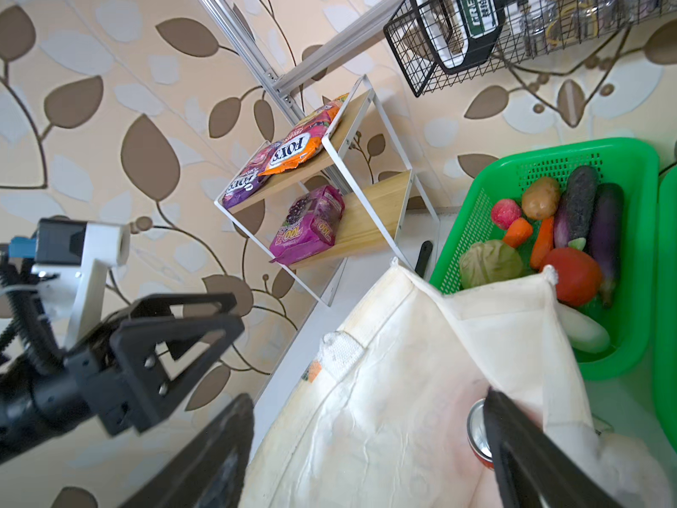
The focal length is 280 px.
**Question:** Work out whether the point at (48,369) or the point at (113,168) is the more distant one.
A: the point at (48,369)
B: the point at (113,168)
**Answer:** B

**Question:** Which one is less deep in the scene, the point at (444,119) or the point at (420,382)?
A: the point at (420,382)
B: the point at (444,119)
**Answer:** A

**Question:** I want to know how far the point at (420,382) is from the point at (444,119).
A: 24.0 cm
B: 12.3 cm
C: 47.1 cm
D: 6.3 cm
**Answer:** C

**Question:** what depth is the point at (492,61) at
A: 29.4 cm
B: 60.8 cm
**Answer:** A

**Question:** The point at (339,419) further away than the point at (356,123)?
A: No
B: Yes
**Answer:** A

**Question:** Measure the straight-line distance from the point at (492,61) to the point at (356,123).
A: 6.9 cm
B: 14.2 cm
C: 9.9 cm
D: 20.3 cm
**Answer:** D

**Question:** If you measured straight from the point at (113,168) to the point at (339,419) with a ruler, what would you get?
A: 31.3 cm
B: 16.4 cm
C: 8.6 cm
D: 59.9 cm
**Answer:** D

